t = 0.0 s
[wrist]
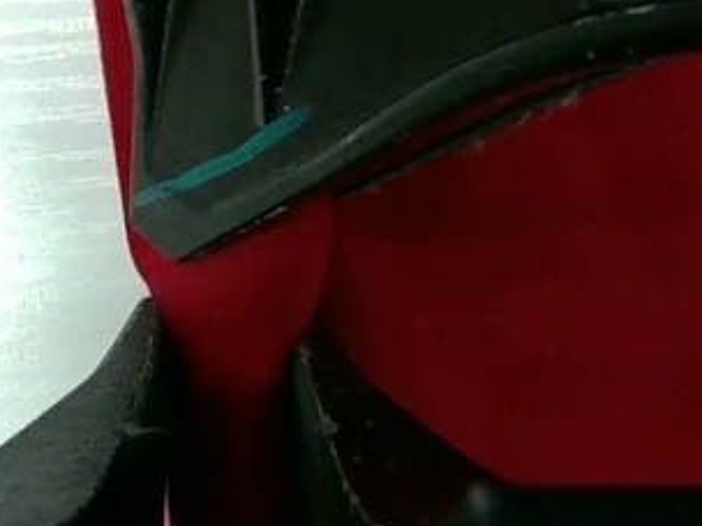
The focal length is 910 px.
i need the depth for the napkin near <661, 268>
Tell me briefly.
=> Somewhere near 16.8cm.
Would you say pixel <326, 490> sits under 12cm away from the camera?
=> Yep.
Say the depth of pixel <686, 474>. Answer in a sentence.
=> Pixel <686, 474> sits about 17.9cm away.
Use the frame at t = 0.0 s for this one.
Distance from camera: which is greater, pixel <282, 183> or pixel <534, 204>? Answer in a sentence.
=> Pixel <534, 204> is further away.
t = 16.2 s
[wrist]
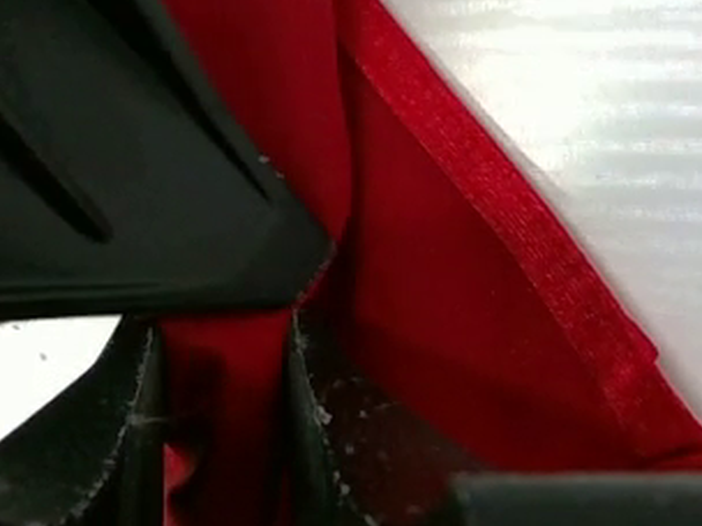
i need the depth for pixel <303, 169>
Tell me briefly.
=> Somewhere near 13.4cm.
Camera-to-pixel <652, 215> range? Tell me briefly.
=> 12.6cm, roughly.
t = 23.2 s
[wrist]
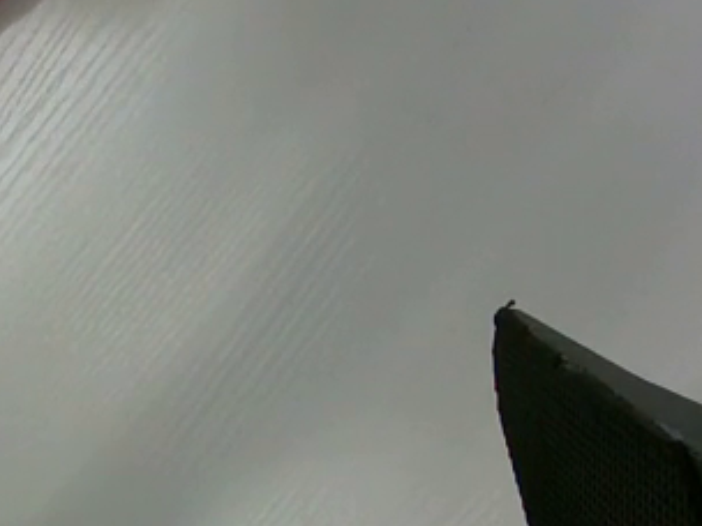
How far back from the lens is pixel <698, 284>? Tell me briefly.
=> Maybe 34.2cm.
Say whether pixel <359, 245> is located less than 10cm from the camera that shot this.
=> Nope.
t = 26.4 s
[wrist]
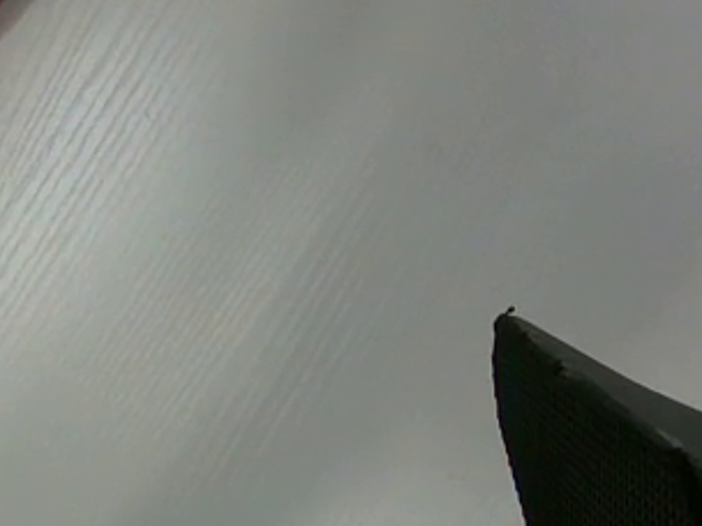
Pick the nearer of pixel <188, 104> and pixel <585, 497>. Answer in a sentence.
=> It looks like pixel <585, 497> is nearer.
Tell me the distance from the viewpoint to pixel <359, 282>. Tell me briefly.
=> Around 33.2cm.
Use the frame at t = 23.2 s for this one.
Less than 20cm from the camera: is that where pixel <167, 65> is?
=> Nope.
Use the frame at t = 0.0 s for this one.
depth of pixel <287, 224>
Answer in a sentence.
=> Pixel <287, 224> sits about 12.5cm away.
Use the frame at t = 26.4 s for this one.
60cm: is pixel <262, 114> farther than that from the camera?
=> Nope.
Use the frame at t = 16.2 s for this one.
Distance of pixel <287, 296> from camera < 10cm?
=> Nope.
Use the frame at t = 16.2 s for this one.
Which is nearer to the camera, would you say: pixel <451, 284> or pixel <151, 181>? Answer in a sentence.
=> Pixel <151, 181> is closest.
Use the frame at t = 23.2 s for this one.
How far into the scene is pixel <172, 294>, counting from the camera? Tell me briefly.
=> Roughly 34.7cm from the viewpoint.
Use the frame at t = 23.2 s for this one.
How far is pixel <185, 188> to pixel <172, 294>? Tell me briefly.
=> ~4.2cm
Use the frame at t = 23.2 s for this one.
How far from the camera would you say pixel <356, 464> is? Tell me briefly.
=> Estimated at 35.3cm.
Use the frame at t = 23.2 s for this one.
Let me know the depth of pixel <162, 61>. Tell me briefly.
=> 33.7cm from the camera.
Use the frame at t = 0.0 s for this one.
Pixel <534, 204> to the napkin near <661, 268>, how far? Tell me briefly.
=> approx 2.8cm
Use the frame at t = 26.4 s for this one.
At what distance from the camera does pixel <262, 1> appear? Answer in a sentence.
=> The camera is 32.4cm from pixel <262, 1>.
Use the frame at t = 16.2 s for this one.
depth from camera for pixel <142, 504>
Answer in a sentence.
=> It's roughly 10.8cm from the lens.
